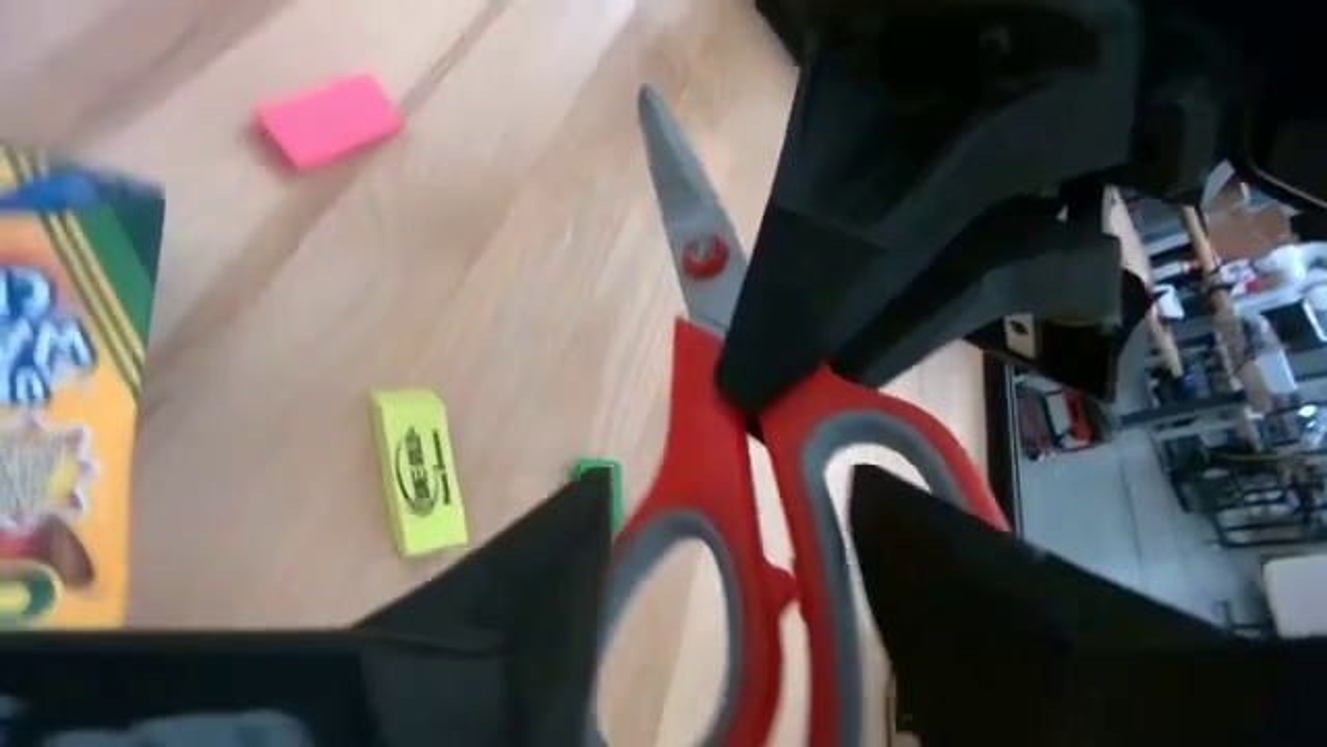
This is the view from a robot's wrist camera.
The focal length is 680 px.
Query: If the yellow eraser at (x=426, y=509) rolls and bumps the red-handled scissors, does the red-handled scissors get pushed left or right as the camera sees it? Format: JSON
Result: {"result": "right"}
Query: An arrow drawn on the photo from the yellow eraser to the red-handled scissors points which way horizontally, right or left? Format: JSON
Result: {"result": "right"}
